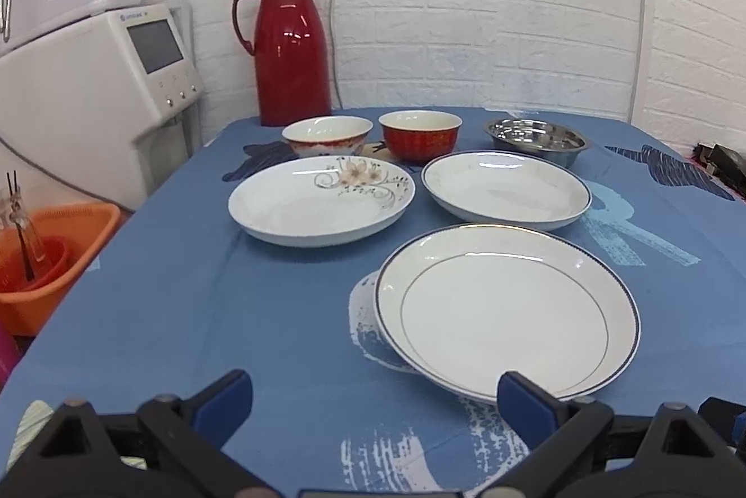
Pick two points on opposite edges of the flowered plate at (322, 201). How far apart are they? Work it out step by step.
Physical size: about 17.8 cm
Opposite edges: (229, 212), (415, 184)
Size in the image = sqrt((415 - 229)^2 + (212 - 184)^2) = 188 px
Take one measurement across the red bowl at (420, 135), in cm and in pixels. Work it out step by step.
Physical size: about 9.2 cm
Opposite edges: (383, 137), (457, 137)
Size in the image = 457 - 383 = 74 px
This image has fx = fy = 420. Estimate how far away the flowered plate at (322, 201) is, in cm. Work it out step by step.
Distance = focal length * physical size / size in the image = 420 * 17.8 / 188 = 39.8 cm
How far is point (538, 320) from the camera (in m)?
0.271
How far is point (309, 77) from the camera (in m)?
0.671
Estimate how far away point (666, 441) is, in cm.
7.3
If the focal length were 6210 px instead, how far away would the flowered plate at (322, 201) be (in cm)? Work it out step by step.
Distance = focal length * physical size / size in the image = 6210 * 17.8 / 188 = 588.0 cm
